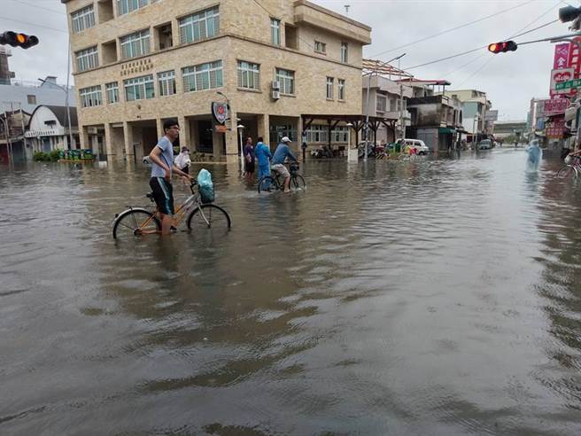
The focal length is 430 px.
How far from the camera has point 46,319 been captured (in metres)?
4.12

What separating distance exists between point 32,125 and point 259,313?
61035 mm

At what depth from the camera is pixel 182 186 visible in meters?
15.3

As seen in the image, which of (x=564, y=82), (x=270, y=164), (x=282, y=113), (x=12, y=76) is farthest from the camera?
(x=12, y=76)

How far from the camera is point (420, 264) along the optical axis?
5699 millimetres

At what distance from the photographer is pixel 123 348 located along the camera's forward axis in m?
3.53

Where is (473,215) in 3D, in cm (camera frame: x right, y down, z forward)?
(393, -5, 929)

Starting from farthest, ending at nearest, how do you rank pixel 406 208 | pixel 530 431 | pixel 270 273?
pixel 406 208, pixel 270 273, pixel 530 431

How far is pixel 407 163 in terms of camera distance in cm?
2952

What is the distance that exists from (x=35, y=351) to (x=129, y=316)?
0.85m

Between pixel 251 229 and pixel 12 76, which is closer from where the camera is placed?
pixel 251 229

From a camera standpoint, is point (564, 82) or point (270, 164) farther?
point (564, 82)

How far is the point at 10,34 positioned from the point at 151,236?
9837 mm

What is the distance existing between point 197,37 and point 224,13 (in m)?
3.43

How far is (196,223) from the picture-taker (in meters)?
8.07

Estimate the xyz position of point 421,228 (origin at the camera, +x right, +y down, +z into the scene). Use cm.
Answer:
(244, 19, 806)

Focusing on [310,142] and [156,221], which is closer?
[156,221]

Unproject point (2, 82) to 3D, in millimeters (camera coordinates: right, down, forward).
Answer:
(-42198, -19770, 63219)

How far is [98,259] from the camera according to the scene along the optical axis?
245 inches

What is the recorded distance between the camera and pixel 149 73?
36.4 meters

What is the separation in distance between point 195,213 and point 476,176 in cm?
1491

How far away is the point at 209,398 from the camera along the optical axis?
111 inches

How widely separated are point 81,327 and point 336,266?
10.2 feet
